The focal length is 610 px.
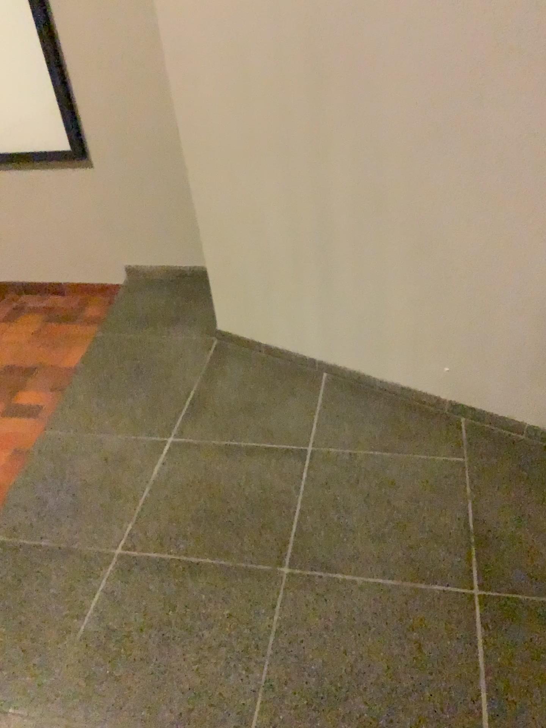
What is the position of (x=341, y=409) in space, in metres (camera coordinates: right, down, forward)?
(0.29, 0.22, 2.54)

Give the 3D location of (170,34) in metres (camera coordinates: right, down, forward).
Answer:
(-0.38, -1.21, 2.28)

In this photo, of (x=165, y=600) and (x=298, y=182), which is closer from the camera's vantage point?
(x=165, y=600)

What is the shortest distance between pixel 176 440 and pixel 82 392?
0.62 m

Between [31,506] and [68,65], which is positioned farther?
[68,65]

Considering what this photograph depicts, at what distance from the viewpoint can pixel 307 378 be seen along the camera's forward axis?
272 cm

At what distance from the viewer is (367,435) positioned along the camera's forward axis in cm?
240

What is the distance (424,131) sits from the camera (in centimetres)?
191

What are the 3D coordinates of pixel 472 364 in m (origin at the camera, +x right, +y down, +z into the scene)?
(0.76, 0.03, 2.29)

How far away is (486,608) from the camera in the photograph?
1.77m

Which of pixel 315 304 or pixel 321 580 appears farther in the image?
pixel 315 304

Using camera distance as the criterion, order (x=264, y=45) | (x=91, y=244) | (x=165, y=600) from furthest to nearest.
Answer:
(x=91, y=244)
(x=264, y=45)
(x=165, y=600)

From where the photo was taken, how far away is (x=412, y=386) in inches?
99.1

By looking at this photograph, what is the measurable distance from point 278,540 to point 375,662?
50cm

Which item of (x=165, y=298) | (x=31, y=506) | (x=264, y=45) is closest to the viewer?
(x=264, y=45)

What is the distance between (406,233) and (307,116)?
1.75 ft

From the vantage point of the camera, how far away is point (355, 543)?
6.54 feet

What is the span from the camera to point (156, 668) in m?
1.72

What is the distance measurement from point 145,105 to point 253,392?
1.60 m

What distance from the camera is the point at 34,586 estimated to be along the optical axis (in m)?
1.98

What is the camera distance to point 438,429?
2.38m

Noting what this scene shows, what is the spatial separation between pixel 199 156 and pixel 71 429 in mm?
1276

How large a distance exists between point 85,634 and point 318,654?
0.70 meters
